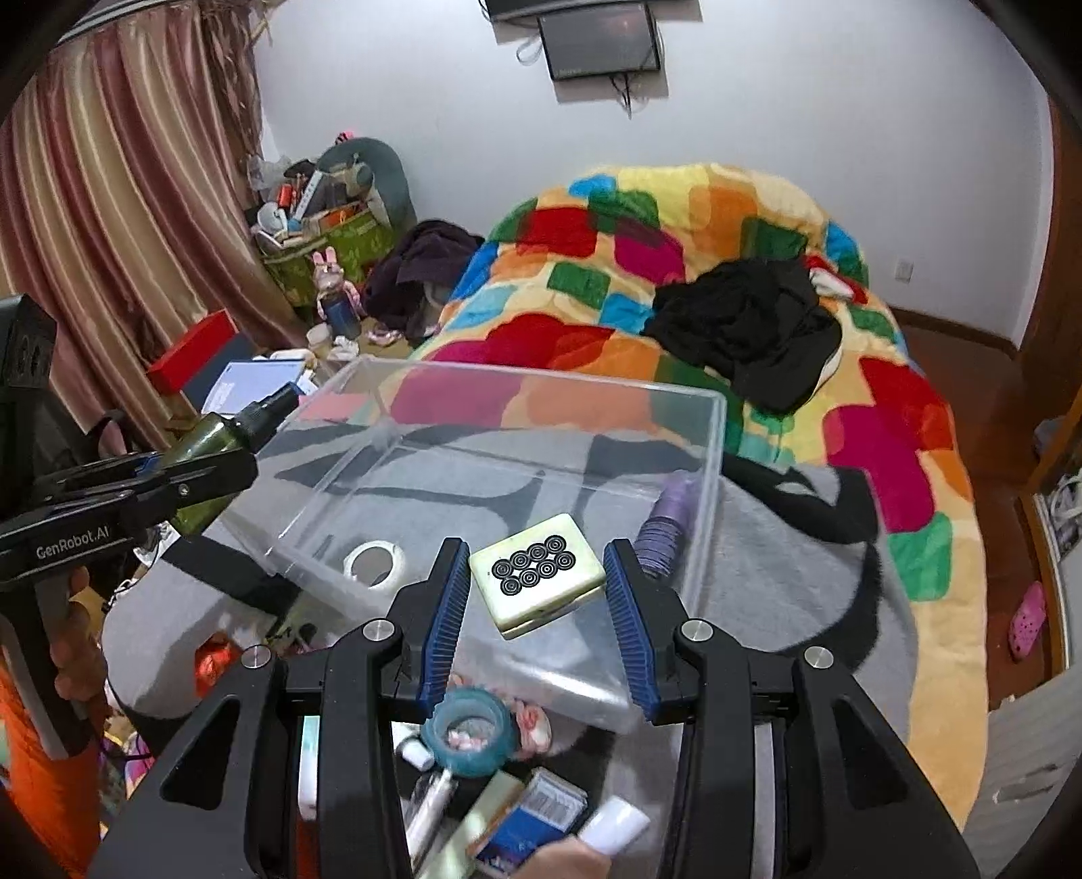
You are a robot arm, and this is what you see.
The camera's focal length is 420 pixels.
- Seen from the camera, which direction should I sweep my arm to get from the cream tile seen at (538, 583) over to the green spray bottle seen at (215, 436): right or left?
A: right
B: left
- B: left
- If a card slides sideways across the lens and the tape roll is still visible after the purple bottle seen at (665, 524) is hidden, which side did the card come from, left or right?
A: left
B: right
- B: right
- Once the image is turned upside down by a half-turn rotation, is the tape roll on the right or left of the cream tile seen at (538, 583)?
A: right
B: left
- A: right
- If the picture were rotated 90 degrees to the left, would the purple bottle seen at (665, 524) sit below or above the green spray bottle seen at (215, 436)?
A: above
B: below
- A: above
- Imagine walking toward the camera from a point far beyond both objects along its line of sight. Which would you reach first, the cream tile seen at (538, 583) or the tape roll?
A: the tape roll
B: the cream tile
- A: the tape roll
